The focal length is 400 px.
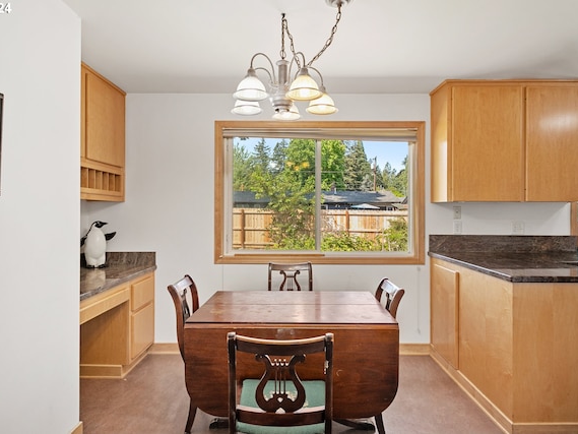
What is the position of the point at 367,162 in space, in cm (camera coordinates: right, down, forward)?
(73, -51, 374)

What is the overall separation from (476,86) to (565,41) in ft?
2.29

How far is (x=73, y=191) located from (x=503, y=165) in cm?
302

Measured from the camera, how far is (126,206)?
3645mm

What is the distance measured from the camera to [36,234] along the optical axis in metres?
1.83

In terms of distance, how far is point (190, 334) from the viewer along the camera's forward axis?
1985mm

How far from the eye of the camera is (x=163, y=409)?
2.59 metres

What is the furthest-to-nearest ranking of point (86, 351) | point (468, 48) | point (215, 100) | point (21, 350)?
point (215, 100), point (86, 351), point (468, 48), point (21, 350)

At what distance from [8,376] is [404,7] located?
252 cm

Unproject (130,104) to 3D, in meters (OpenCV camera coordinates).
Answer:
(-1.44, -1.02, 3.63)

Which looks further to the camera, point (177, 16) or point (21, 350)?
point (177, 16)

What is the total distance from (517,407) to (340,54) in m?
2.40

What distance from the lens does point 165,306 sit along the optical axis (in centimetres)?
363

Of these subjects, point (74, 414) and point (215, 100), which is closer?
point (74, 414)

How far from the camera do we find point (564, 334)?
220 cm

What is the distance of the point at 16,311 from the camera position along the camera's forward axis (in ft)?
5.53

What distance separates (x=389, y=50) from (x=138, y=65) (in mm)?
1789

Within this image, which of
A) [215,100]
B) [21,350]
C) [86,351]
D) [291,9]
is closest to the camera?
[21,350]

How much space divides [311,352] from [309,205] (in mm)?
2404

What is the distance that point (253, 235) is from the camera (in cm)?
377

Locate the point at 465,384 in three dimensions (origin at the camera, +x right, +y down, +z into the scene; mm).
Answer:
(1252, 1187, 2821)

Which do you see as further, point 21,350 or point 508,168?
point 508,168

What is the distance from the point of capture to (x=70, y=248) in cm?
213
